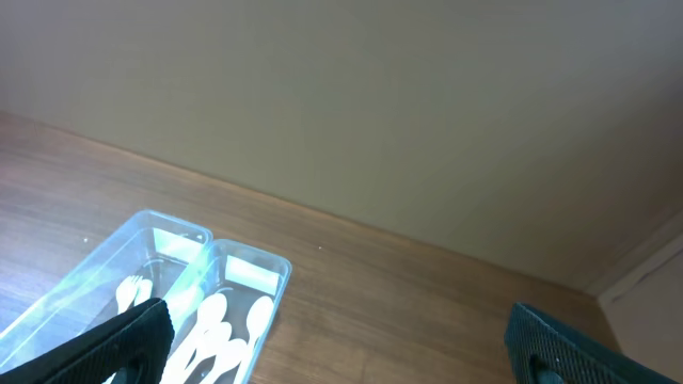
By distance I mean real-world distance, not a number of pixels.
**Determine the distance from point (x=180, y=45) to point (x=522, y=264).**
It comes to 80.6 centimetres.

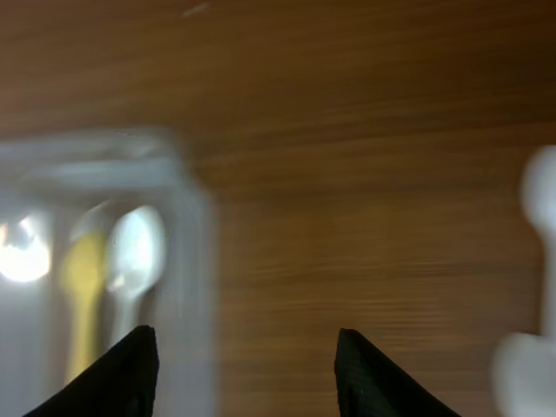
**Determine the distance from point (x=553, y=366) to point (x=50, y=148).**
It comes to 39.1 centimetres.

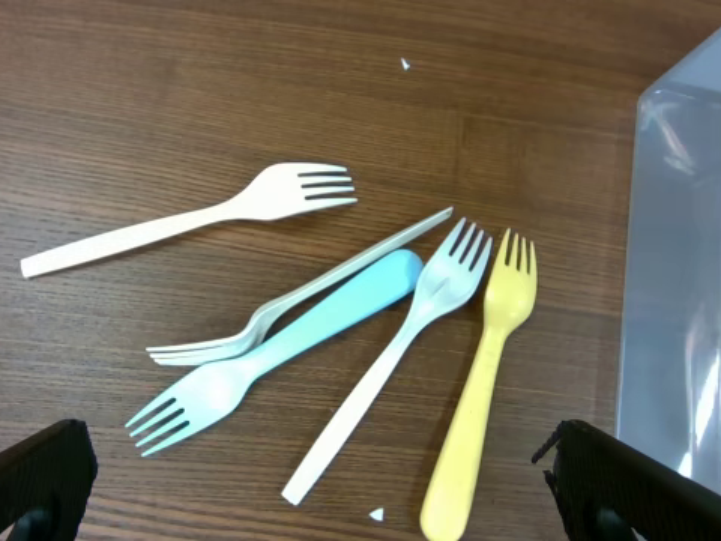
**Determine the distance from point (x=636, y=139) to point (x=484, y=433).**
It comes to 19.7 centimetres.

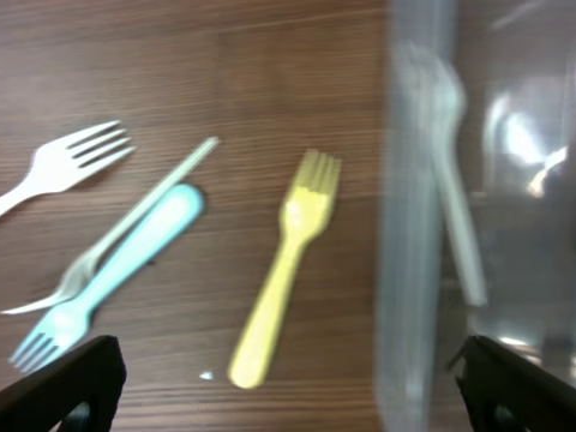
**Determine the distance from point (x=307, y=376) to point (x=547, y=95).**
It comes to 23.3 centimetres.

